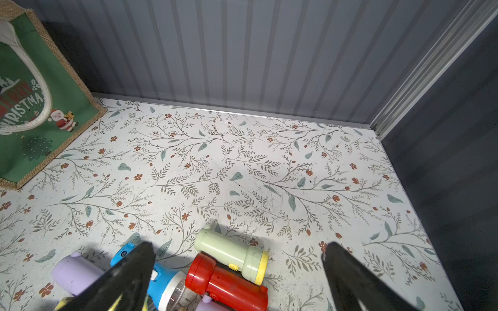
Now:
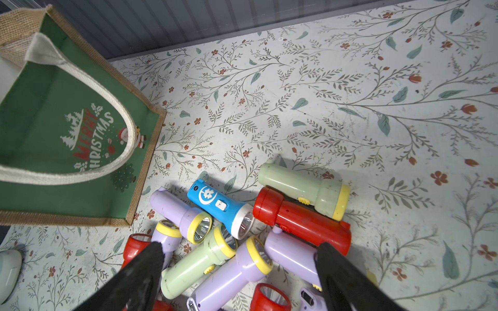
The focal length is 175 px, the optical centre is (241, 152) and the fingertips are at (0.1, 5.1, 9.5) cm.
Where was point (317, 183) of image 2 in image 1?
[244, 250]
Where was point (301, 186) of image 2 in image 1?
[232, 252]
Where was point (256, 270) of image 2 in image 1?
out of view
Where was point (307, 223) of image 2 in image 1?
[234, 289]
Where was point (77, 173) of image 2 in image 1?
out of view
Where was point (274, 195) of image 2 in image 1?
[208, 262]
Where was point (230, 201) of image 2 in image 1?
[162, 269]
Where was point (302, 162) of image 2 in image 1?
[235, 229]
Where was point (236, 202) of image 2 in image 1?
[168, 269]
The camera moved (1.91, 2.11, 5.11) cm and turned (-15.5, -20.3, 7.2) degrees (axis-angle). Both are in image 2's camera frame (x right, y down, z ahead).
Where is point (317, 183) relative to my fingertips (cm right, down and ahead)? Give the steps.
Match in image 1: (244, 250)
Lens distortion: small, but non-square pixels can throw off triangulation
Depth by eye ≈ 23.0 cm
Right of the camera ≈ 10.1 cm
Down from the camera ≈ 3.8 cm
From the fingertips = (right, down, depth) - fingertips = (10.1, 3.8, 23.0) - (0.1, 5.1, 9.5) = (10.0, -1.3, 13.5) cm
Between the fingers? no
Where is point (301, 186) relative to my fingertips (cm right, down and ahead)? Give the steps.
Match in image 1: (232, 252)
Lens distortion: small, but non-square pixels can throw off triangulation
Depth by eye ≈ 23.5 cm
Right of the camera ≈ 8.1 cm
Down from the camera ≈ 4.3 cm
From the fingertips = (right, down, depth) - fingertips = (8.1, 4.3, 23.5) - (0.1, 5.1, 9.5) = (8.0, -0.8, 14.0) cm
Between the fingers? no
